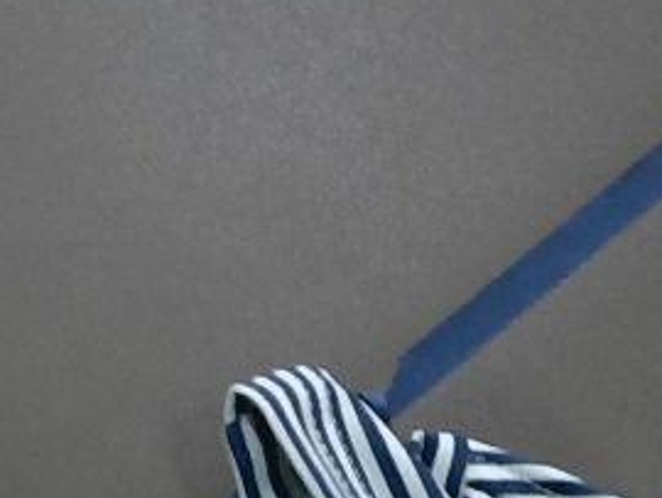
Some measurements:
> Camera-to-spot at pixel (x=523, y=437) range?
9.0 inches
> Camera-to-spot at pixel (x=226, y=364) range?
9.7 inches
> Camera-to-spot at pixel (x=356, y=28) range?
11.0 inches
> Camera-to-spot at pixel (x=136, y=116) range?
10.9 inches
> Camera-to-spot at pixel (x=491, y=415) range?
9.1 inches
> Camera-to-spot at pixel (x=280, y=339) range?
9.7 inches
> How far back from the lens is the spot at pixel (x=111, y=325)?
10.0 inches
